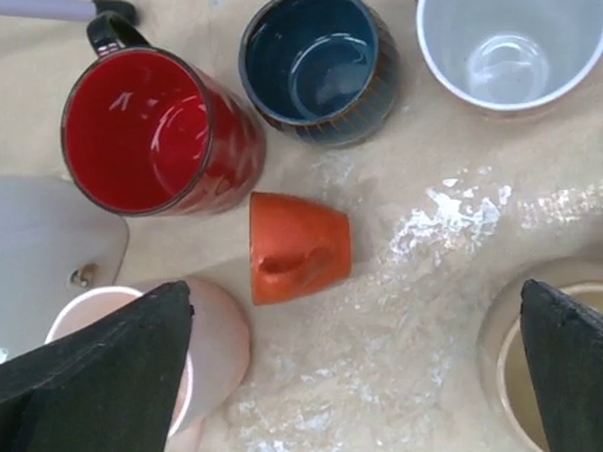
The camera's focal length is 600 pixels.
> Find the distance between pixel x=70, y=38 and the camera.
17.1 in
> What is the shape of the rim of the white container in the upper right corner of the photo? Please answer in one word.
Round
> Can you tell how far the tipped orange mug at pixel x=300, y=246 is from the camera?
11.7 in
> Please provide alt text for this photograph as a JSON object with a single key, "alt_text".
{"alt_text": "Overhead view from a gripper with two dark fingers, showing several cups and mugs of various colours on a worn, pale surface."}
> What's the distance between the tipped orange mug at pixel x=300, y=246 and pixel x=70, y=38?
10.0 in
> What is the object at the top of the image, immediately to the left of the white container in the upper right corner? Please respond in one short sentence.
It is a dark blue cup.
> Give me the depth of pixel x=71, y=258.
14.8 in
